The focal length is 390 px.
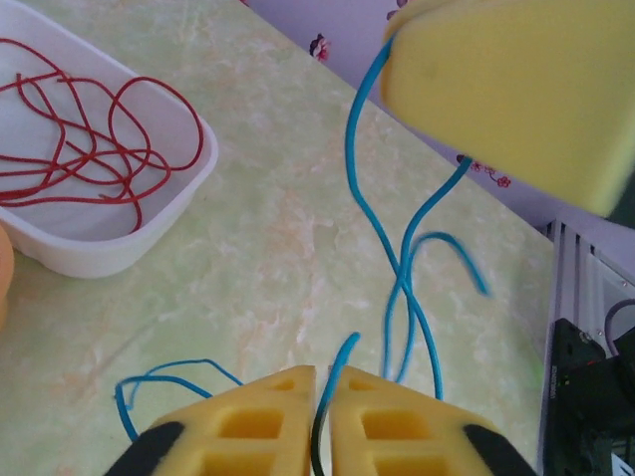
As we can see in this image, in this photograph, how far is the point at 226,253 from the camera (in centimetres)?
34.4

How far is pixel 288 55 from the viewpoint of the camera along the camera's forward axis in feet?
1.872

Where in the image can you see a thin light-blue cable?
(402,269)

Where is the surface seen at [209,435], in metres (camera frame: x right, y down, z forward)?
(-0.017, 0.031, 0.062)

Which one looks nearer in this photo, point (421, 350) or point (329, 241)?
point (421, 350)

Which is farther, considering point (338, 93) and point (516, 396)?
point (338, 93)

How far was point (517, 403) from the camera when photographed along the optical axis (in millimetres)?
387

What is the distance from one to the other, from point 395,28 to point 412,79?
1.0 cm

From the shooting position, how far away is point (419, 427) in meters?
0.068

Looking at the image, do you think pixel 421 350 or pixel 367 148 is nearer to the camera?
pixel 421 350

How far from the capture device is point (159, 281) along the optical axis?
0.998 feet

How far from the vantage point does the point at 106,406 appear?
0.245 metres

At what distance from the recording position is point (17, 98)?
1.098 ft

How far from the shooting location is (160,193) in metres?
0.343

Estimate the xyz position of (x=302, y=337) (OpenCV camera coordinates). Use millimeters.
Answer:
(-13, 83, 330)

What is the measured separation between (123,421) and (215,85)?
1.213 ft

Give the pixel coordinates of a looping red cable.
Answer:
(89,148)

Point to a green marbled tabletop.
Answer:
(258,228)

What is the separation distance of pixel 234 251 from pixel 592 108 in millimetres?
317

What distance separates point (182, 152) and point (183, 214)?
54mm
